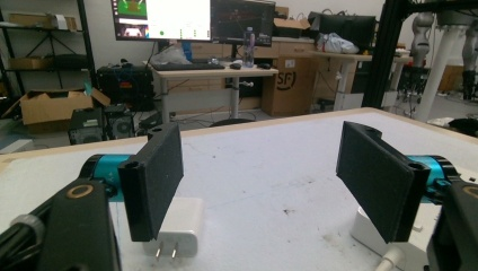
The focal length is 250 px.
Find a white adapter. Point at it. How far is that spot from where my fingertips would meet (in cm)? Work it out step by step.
Where the fingertips would meet: at (260, 151), depth ≈ 11.4 cm
White adapter: at (176, 242), depth ≈ 20.5 cm
Forward = object depth − fingertip depth = 20.5 − 11.4 = 9.1 cm
Right of the fingertips ≈ -6.2 cm
Down from the fingertips ≈ 8.2 cm
Distance = √(forward² + right² + down²) = √(9.1² + (-6.2)² + 8.2²) = 13.7 cm
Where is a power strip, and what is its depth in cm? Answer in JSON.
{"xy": [364, 232], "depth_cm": 23.2}
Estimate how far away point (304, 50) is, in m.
2.821
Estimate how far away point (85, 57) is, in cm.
257.4
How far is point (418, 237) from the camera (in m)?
0.207
